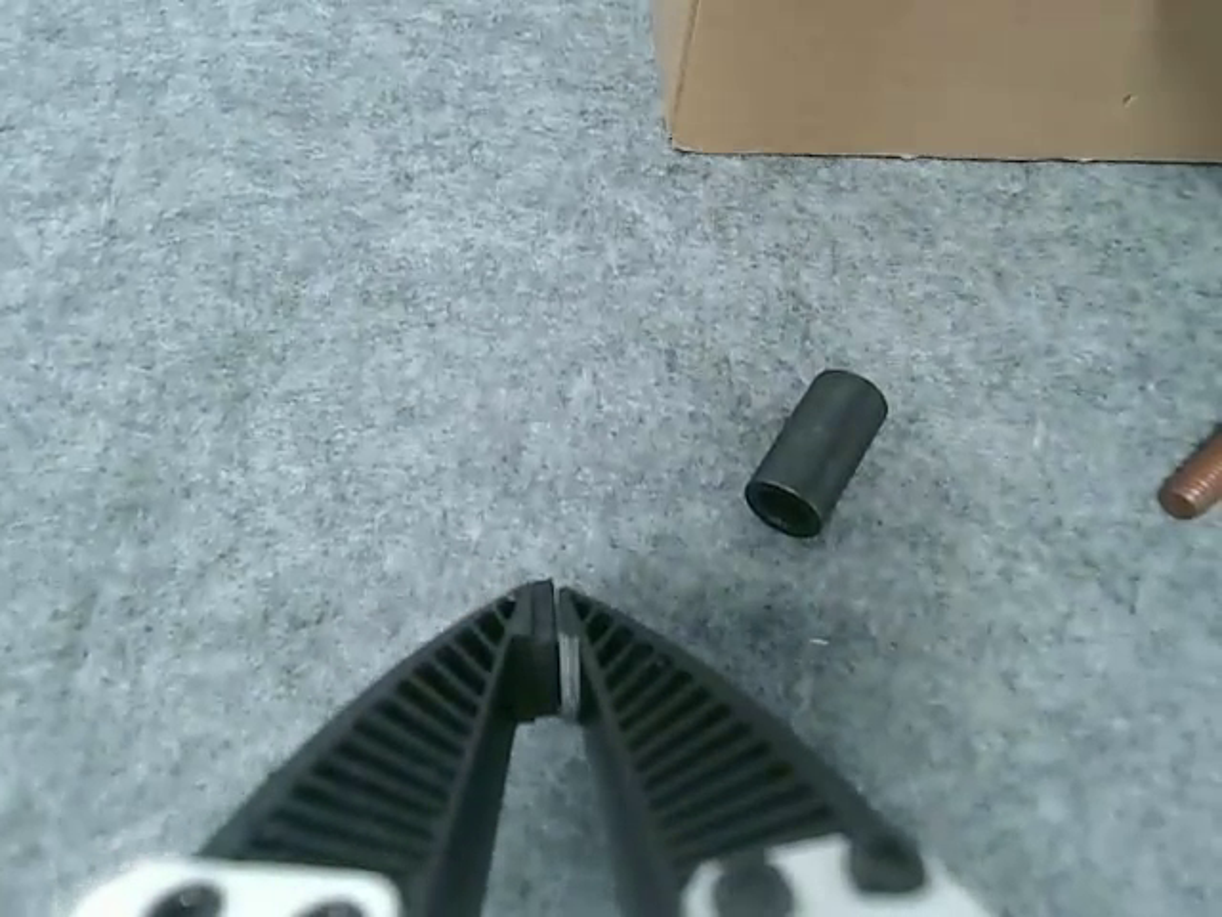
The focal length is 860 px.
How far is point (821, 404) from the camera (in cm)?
18.5
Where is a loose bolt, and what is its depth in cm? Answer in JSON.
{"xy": [1194, 476], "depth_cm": 19.3}
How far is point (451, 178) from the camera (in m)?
0.224
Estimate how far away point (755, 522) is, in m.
0.187
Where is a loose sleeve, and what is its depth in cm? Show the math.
Pixel: (820, 453)
Opposite edges: (773, 528), (859, 377)
Size in pixels = sqrt((859 - 773)^2 + (528 - 377)^2) = 174 px
Real size: about 3.8 cm
Depth = focal length * real size / size in pixels = 860 * 3.8 / 174 = 18.8 cm
